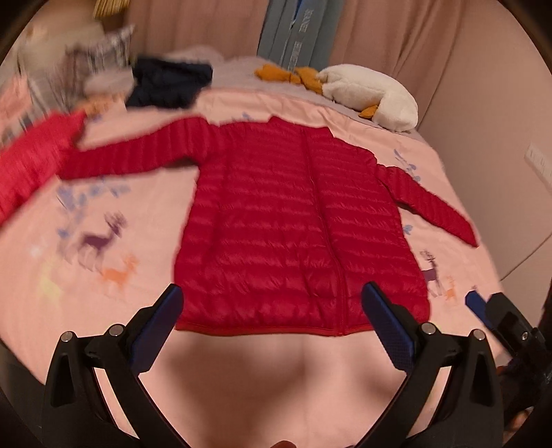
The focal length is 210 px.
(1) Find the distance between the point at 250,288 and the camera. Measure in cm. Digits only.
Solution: 24.5
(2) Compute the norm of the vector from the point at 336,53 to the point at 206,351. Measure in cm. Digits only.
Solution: 154.2
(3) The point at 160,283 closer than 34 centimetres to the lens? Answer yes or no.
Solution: yes
